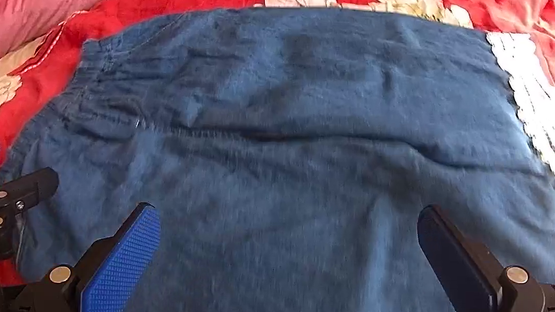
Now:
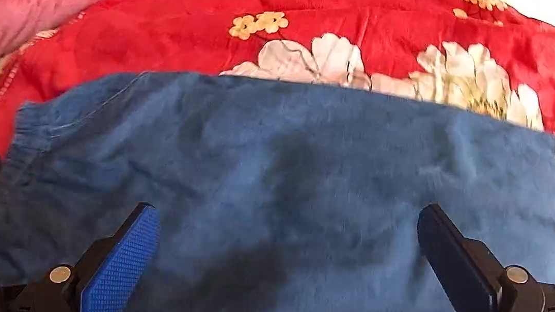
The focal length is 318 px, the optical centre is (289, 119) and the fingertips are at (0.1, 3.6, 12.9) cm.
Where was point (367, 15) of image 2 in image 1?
out of view
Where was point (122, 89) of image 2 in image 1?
[170, 23]
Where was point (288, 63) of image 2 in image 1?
[285, 2]
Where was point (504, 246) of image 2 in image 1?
[446, 79]
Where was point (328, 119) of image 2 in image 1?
[315, 24]
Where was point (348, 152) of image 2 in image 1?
[330, 36]
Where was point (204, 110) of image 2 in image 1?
[234, 24]
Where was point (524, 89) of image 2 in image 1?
[455, 8]
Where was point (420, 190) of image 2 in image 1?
[380, 49]
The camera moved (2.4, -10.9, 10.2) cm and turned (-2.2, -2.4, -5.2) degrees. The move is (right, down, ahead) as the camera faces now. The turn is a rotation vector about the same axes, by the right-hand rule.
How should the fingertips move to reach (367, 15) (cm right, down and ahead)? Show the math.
In image 1: out of view, so can't triangulate
Depth by eye: about 27.1 cm
Right of the camera: about 7.1 cm
Down from the camera: about -9.5 cm
Offset = (right, down, depth) - fingertips = (7.1, -9.5, 27.1) - (0.1, 3.6, 12.9) = (7.0, -13.1, 14.2) cm
If I closed now, would that point be between the fingertips? no
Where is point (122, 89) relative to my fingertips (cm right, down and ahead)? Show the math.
In image 1: (170, 23)
Lens distortion: too large to triangulate
Depth by eye: about 22.4 cm
Right of the camera: about -13.1 cm
Down from the camera: about -2.3 cm
Offset = (right, down, depth) - fingertips = (-13.1, -2.3, 22.4) - (0.1, 3.6, 12.9) = (-13.2, -5.9, 9.5) cm
If I closed now, would that point be between the fingertips? no
